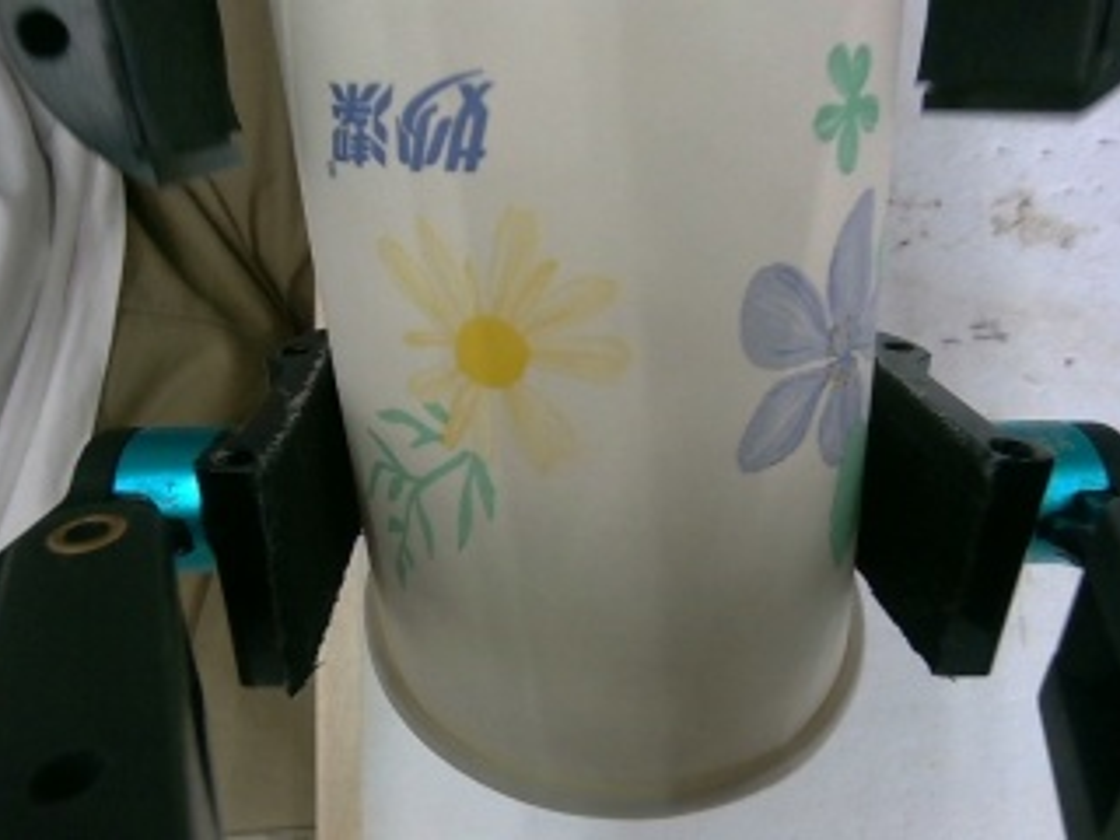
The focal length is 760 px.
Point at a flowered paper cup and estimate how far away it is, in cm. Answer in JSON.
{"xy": [596, 166], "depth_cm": 6.4}
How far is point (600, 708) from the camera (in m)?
0.09
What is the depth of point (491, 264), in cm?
6.9
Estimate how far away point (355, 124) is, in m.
0.07
